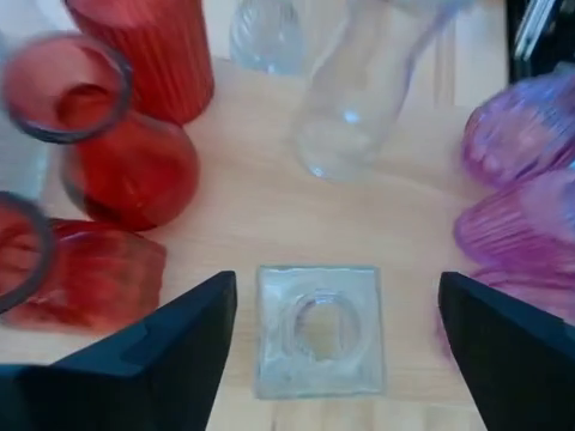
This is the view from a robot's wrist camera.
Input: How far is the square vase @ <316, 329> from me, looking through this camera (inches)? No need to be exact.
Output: Depth: 9 in.
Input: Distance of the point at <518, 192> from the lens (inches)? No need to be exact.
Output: Looks like 8 in.
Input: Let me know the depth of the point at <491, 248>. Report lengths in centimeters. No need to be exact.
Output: 21 cm or so.
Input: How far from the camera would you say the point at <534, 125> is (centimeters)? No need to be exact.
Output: It's roughly 19 cm from the lens.
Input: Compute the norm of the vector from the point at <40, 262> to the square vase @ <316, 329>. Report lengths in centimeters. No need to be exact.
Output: About 15 cm.
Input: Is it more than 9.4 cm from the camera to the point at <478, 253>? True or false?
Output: true
